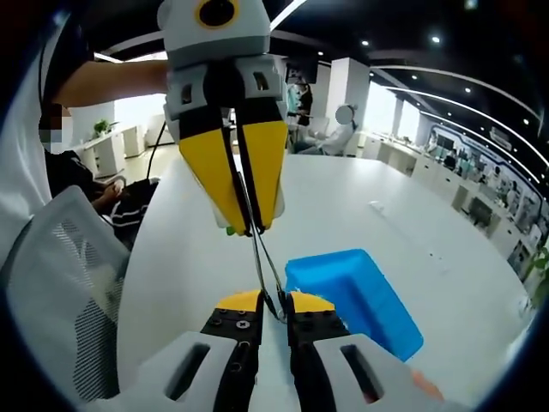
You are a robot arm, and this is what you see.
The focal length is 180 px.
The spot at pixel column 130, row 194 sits 70.8 cm from the camera.
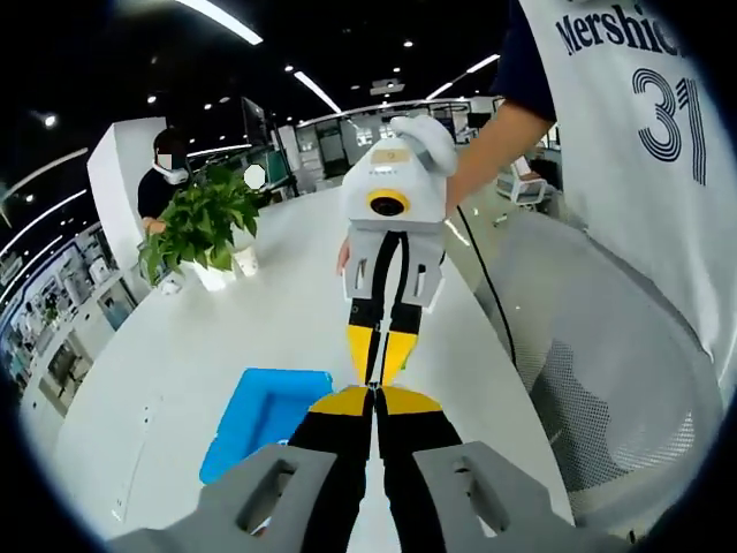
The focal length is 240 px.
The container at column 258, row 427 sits 23.7 cm from the camera.
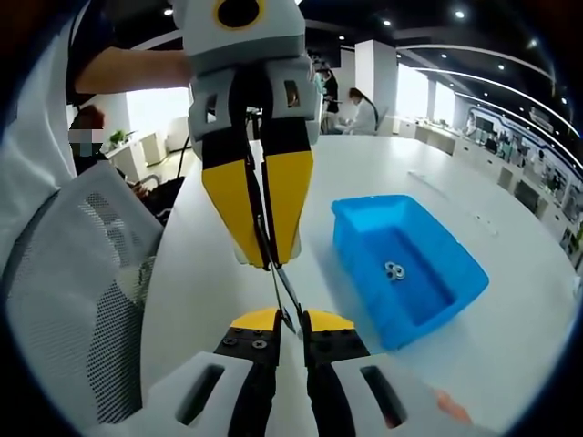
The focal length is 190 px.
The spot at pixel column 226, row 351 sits 6.6 cm from the camera.
